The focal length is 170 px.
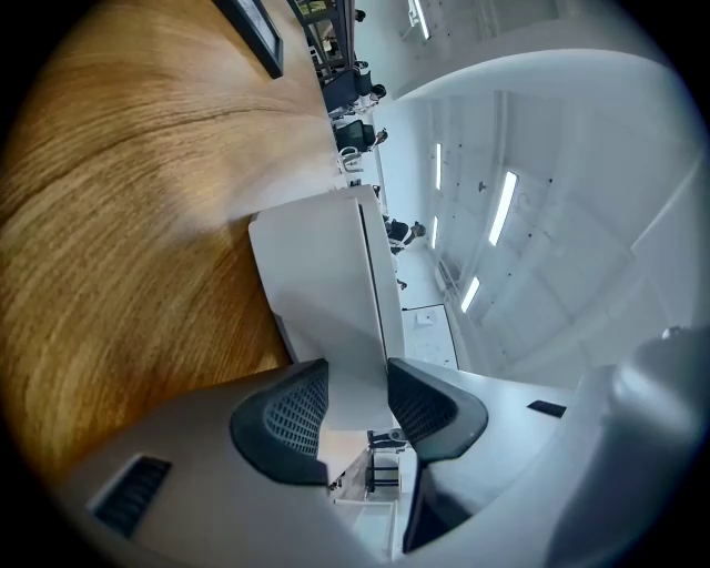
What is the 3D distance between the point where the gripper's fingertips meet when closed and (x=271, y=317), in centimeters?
7.6

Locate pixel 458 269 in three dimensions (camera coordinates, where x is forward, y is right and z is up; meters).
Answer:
(4.994, 3.370, 0.364)

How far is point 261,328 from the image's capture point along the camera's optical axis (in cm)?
9.5

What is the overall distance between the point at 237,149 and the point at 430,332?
8.644 ft

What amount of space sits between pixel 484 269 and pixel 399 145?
14.187 feet

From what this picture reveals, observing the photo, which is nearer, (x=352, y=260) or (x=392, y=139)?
(x=352, y=260)

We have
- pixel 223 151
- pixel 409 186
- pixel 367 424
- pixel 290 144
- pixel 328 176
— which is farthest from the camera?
pixel 409 186

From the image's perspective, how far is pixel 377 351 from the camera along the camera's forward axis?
9.2 cm

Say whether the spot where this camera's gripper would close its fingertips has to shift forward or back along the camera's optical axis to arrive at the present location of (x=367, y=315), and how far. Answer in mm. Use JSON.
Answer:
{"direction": "back", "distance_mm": 21}

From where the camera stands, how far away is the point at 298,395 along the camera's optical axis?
0.063 m

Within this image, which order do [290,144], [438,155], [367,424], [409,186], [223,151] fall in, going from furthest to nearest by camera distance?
[409,186], [438,155], [290,144], [367,424], [223,151]

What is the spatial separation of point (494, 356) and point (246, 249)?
5.598 meters

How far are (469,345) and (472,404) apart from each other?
215.98 inches

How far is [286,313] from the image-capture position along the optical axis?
96 millimetres

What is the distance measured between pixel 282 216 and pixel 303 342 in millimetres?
74

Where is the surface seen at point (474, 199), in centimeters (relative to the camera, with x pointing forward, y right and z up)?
(353.5, 303.5, 208.2)

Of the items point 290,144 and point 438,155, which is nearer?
point 290,144

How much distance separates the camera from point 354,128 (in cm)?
207.1

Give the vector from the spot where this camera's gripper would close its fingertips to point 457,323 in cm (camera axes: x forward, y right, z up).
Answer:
(447.4, 309.7, -127.2)

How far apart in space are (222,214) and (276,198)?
71 mm

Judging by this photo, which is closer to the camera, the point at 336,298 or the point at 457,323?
the point at 336,298

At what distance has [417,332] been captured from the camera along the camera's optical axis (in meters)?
2.311

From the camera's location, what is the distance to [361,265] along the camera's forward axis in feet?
0.273

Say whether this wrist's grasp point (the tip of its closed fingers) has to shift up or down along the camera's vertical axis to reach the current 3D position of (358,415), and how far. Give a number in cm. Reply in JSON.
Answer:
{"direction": "down", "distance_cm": 4.7}

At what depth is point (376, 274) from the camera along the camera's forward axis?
0.090 meters

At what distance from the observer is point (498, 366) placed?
3418 millimetres

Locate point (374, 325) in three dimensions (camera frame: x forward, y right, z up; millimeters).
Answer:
(90, 10, -25)
